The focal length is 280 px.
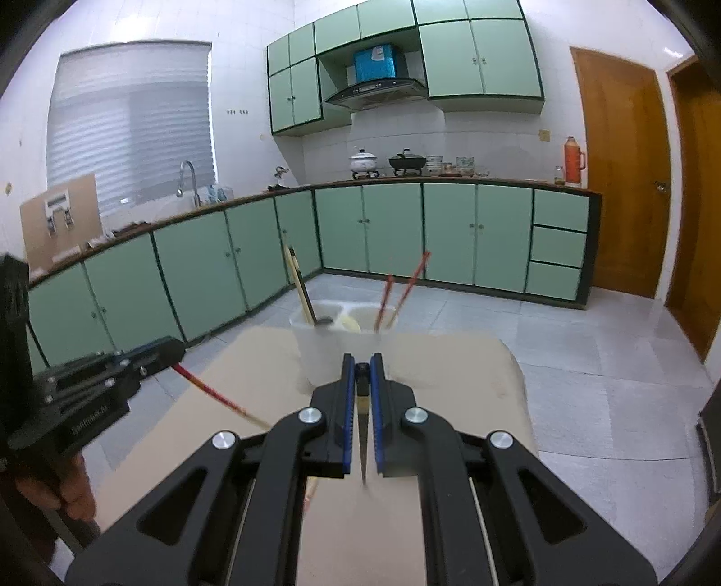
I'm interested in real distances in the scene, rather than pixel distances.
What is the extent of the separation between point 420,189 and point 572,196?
3.287 ft

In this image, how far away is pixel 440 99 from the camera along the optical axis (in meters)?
1.475

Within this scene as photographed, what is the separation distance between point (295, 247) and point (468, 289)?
1.340m

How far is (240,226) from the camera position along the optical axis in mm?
1612

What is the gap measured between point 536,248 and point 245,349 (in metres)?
1.666

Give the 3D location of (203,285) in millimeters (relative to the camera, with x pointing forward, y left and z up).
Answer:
(1458, 942, 57)

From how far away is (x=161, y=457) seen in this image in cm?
27.8

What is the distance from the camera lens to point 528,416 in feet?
1.058

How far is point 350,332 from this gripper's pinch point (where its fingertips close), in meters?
0.230

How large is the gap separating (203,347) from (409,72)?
2639 millimetres

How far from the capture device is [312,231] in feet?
7.384

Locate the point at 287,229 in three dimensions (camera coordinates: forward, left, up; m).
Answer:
(2.007, 0.563, 0.496)

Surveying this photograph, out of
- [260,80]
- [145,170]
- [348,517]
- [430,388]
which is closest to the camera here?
[348,517]

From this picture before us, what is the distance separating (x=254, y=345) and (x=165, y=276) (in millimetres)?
1116

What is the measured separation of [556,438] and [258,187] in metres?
2.727

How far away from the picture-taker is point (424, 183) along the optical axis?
168.3 centimetres

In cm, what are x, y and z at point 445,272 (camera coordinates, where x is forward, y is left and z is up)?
(187.4, -58.7, 15.8)

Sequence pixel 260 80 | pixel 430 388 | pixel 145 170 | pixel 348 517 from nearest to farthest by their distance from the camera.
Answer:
pixel 348 517 < pixel 430 388 < pixel 145 170 < pixel 260 80

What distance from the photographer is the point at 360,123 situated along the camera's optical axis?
223.4 centimetres

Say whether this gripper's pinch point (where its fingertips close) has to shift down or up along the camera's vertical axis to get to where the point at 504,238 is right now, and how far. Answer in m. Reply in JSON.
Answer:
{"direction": "up", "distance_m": 0.391}

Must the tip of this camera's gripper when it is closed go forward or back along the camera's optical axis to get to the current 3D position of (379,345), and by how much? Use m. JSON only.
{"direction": "forward", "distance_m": 0.231}

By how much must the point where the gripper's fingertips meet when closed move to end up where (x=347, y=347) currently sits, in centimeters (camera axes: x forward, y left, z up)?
(24.6, 2.1, -3.5)

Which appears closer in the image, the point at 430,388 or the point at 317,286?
the point at 430,388

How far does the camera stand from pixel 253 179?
2.218 meters

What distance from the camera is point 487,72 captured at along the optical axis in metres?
1.189

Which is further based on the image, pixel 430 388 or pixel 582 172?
pixel 582 172

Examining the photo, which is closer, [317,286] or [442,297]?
[442,297]
